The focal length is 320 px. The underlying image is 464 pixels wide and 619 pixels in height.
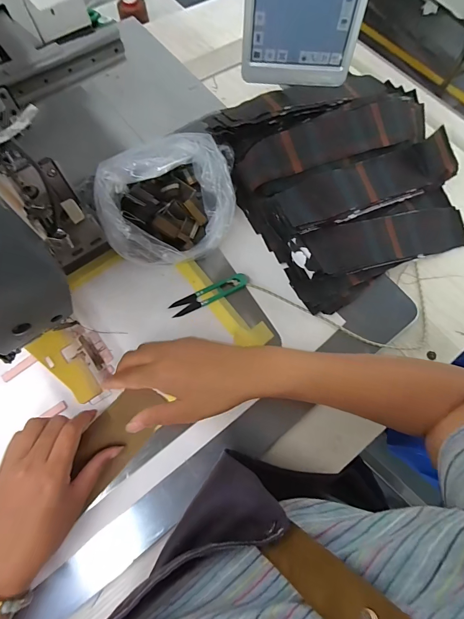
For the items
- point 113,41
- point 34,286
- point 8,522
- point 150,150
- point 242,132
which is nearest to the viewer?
point 34,286

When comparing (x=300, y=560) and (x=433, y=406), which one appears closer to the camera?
(x=300, y=560)

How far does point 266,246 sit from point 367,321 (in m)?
0.165

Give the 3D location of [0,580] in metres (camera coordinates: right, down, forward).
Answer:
(-0.191, 0.223, 0.264)

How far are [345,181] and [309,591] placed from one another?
41.8 centimetres

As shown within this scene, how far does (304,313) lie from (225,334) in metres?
0.104

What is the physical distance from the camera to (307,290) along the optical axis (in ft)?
1.319

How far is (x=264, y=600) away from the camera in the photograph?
8.47 inches

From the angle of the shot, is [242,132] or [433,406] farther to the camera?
[242,132]

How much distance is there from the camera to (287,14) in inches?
15.92

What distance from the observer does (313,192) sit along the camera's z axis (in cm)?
41.0

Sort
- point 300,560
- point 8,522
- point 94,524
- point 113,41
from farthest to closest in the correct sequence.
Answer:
point 113,41, point 94,524, point 8,522, point 300,560

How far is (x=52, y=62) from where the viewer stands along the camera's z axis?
18.51 inches

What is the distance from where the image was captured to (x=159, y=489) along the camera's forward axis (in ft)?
1.115

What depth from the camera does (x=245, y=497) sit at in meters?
0.269

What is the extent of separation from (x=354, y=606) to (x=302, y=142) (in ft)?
1.504

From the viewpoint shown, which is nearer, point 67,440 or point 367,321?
point 67,440

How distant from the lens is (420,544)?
0.630 feet

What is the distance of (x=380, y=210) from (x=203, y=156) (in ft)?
0.816

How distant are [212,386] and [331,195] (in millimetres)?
287

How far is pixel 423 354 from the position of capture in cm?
40.6

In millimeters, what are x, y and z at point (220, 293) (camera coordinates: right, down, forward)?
(-15, -21, 414)

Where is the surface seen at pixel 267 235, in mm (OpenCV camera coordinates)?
(48, -100, 437)
